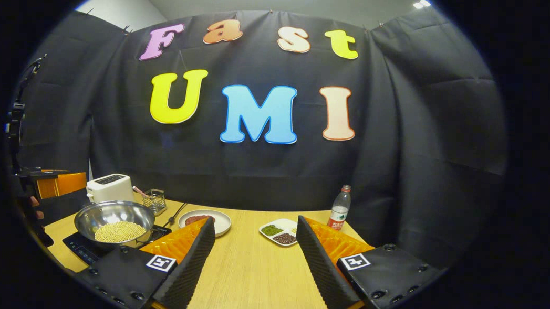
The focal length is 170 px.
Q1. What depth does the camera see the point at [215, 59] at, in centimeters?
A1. approx. 71 centimeters

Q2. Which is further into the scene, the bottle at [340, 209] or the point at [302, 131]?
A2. the point at [302, 131]

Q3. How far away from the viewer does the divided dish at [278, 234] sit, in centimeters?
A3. approx. 53 centimeters

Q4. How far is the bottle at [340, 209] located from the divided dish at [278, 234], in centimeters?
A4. approx. 23 centimeters

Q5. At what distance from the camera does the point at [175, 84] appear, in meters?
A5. approx. 0.70 meters

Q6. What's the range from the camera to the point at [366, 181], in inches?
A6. approx. 30 inches

